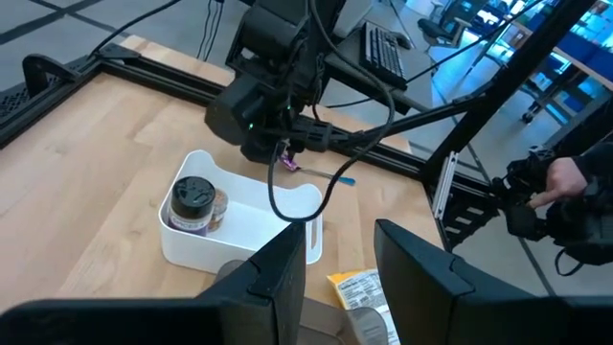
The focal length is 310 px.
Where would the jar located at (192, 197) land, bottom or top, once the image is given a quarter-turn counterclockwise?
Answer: bottom
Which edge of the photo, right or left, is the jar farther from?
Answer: right
